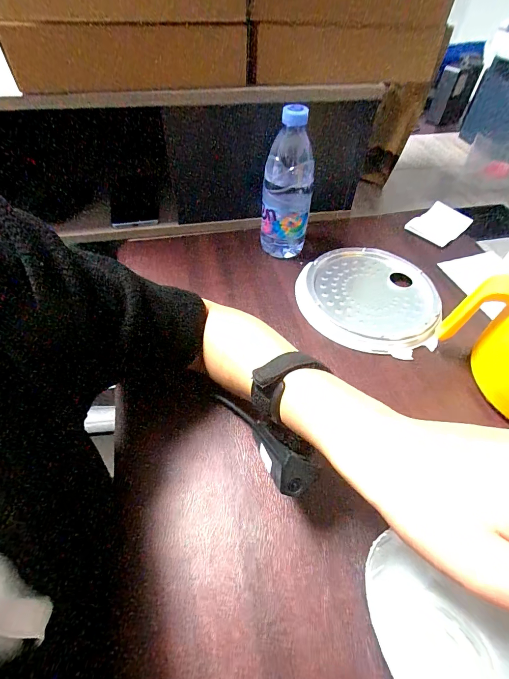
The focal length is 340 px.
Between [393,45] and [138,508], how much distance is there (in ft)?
2.129

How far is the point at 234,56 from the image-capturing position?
40.8cm

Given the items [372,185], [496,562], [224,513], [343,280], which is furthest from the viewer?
[372,185]

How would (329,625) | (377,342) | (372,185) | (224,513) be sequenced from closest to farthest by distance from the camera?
(329,625), (224,513), (377,342), (372,185)

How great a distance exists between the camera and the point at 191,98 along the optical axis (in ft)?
1.446

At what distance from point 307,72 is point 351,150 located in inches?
11.09

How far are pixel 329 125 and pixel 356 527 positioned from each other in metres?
0.576

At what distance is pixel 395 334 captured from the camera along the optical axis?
1.386ft

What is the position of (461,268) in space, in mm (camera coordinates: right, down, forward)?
(335, -114, 546)

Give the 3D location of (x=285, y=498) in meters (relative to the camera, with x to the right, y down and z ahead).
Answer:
(0.028, 0.146, 0.308)

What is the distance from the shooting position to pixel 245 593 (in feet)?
0.868

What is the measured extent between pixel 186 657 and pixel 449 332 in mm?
395

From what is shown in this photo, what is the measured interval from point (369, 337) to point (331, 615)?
0.281 metres

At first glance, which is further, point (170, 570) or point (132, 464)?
point (132, 464)

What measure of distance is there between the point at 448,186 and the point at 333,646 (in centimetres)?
87.1

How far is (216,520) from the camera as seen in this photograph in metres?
0.299

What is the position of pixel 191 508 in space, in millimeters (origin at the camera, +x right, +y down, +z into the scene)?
(-57, 152, 303)

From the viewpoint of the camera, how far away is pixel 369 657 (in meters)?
0.243

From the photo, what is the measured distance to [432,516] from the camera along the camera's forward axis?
0.148 m

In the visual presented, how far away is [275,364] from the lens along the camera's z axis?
0.798 feet

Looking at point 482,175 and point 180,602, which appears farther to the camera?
point 482,175

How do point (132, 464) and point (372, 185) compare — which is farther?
point (372, 185)

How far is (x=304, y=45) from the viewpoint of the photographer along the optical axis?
34.3 cm
